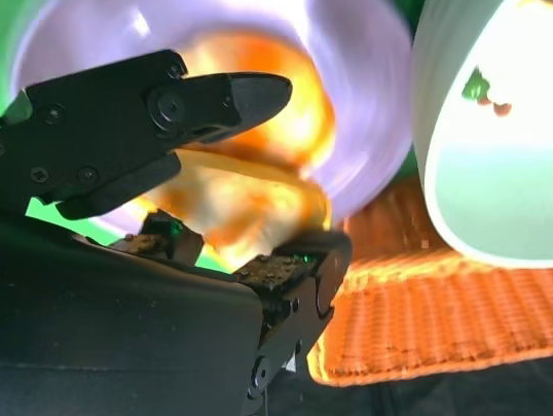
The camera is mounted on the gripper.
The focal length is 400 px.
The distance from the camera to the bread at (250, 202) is 12.8 centimeters.
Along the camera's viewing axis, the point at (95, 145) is 7.3 centimeters out.
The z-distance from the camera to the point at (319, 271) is 11.7 centimeters.
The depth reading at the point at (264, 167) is 12.8 centimeters.
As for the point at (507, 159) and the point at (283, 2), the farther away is the point at (507, 159).
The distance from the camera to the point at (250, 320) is 8.4 centimeters.
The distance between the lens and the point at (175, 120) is 8.2 centimeters.
